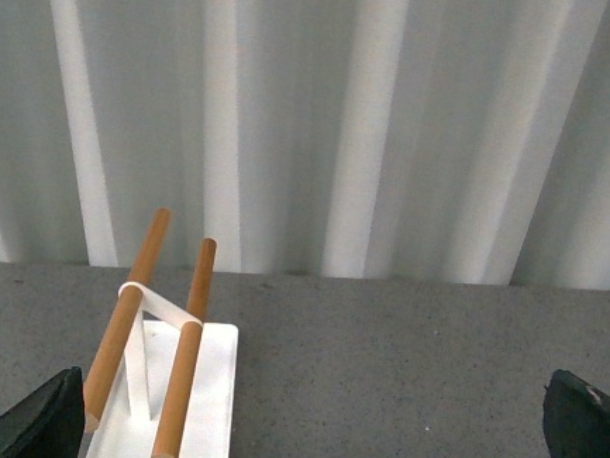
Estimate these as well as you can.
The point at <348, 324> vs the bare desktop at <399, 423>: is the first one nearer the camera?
Nope.
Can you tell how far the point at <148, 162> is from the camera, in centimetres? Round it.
63 cm.
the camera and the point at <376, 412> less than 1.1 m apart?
Yep.
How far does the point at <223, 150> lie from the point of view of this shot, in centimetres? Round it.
I'd estimate 60 cm.
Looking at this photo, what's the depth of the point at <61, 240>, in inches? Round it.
Approximately 27 in.
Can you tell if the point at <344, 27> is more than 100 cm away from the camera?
Nope.
